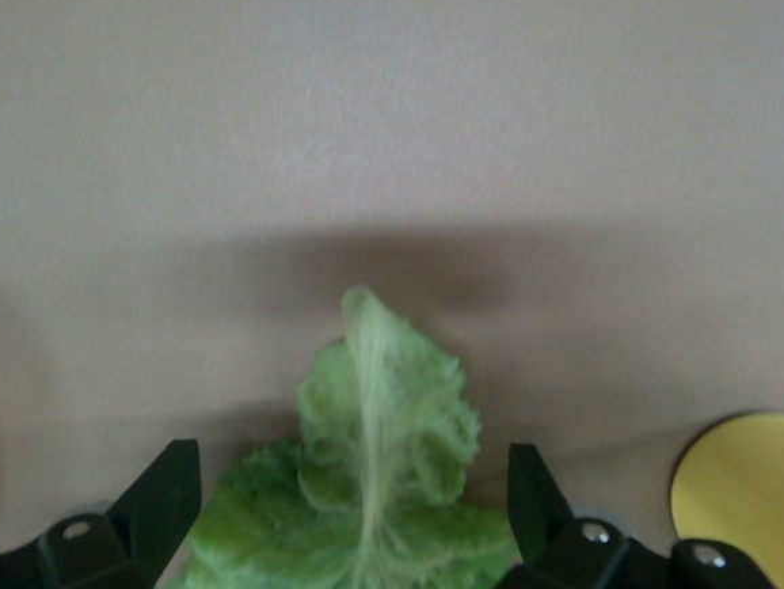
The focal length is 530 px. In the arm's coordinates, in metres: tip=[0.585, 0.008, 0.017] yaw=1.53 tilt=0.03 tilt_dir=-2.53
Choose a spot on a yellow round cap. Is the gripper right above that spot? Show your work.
Yellow round cap: pixel (750, 482)
Going straight down, the gripper lands at: (360, 451)
Gap right in the picture ≈ 0.119 m
Gap up in the picture ≈ -0.008 m
Picture right, in the arm's axes = (cos(yaw), sin(yaw)) = (cos(1.53), sin(1.53)) = (0.041, 0.999)
Picture up, in the arm's axes = (-sin(yaw), cos(yaw)) = (-0.999, 0.041)
Move = gap right × picture right + gap up × picture up = 0.119 × (0.041, 0.999) + (-0.008) × (-0.999, 0.041) = (0.013, 0.119) m
New position = tip + move = (0.585, 0.008) + (0.013, 0.119) = (0.598, 0.127) m
Distance to move = √(0.013² + 0.119²) = 0.120 m
Lined up (within 0.02 m)? 0.120 ≥ 0.02, so no
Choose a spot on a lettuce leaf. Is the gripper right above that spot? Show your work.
Lettuce leaf: pixel (370, 487)
Going straight down, the gripper lands at: (360, 451)
Gap right in the picture ≈ 0.003 m
Gap up in the picture ≈ -0.013 m
Picture right, in the arm's axes = (cos(yaw), sin(yaw)) = (cos(1.53), sin(1.53)) = (0.041, 0.999)
Picture up, in the arm's axes = (-sin(yaw), cos(yaw)) = (-0.999, 0.041)
Move = gap right × picture right + gap up × picture up = 0.003 × (0.041, 0.999) + (-0.013) × (-0.999, 0.041) = (0.013, 0.002) m
New position = tip + move = (0.585, 0.008) + (0.013, 0.002) = (0.598, 0.010) m
Distance to move = √(0.013² + 0.002²) = 0.013 m
Lined up (within 0.02 m)? 0.013 < 0.02, so yes
